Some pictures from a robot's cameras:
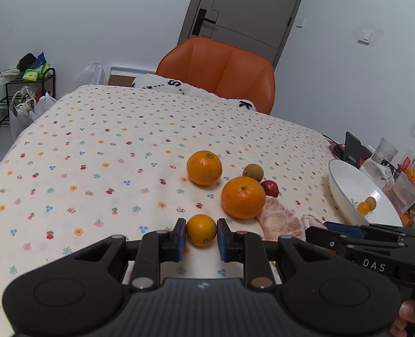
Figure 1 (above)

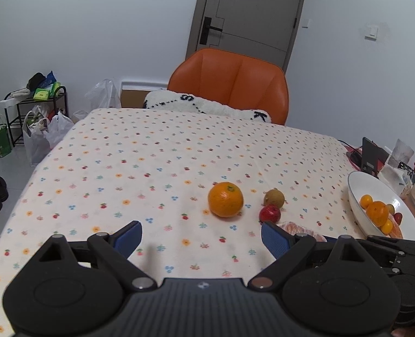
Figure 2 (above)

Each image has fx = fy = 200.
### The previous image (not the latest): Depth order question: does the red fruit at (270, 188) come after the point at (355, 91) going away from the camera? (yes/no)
No.

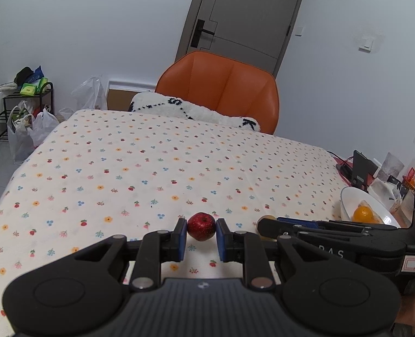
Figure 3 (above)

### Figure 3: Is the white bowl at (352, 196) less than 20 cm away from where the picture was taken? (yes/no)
No.

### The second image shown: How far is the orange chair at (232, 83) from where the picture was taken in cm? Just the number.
77.4

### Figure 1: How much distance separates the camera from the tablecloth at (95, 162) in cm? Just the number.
20.0

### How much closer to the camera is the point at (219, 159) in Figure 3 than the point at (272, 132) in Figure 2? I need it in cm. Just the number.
13.0

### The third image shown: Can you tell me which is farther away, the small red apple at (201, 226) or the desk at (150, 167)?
desk

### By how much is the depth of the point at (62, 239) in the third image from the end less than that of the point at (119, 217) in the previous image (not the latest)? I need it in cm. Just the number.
6.8

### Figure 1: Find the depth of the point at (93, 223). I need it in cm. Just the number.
14.3

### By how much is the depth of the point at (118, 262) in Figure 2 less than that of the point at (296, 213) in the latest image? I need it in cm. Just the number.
20.4

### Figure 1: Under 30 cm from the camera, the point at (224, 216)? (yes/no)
Yes.

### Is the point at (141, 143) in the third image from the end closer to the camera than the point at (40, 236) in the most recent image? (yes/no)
No.

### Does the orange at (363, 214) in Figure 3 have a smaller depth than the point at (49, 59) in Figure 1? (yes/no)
Yes.

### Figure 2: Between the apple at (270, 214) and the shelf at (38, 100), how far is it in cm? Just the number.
174.5

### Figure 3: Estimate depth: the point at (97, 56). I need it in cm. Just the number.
122.1

